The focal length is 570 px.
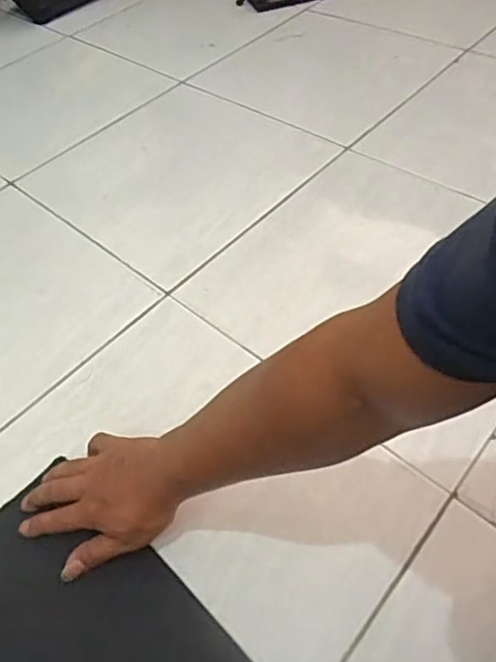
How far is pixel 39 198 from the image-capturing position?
87.6 cm

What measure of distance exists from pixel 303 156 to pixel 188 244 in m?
0.264

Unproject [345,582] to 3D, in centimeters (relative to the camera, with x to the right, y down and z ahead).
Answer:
(8.3, 21.0, 52.3)

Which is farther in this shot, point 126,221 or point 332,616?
point 126,221

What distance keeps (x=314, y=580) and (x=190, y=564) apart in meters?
0.110

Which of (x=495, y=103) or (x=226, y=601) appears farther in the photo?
(x=495, y=103)

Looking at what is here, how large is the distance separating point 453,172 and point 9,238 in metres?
0.672

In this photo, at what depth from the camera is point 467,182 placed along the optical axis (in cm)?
81.7

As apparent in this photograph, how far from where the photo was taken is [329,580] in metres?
0.525

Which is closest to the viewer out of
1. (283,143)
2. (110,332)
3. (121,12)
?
(110,332)

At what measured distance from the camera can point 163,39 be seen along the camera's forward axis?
119.3 centimetres

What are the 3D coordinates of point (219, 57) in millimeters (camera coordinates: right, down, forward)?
(-59, -574, 1122)

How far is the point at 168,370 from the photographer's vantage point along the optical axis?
66.4 cm

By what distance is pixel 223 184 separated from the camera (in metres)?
0.889

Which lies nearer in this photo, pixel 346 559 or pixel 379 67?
pixel 346 559

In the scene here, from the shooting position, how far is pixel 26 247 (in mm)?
819

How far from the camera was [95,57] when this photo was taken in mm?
1165

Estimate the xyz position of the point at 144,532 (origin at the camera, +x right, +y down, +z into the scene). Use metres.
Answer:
(-0.090, 0.169, 0.517)

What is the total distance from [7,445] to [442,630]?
0.447 metres

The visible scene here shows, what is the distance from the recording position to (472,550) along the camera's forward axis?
1.740 feet

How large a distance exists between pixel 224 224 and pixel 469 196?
35.2 cm

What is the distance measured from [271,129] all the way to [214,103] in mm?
129

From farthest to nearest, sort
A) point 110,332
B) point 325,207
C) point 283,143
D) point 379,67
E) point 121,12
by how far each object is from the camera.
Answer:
point 121,12, point 379,67, point 283,143, point 325,207, point 110,332
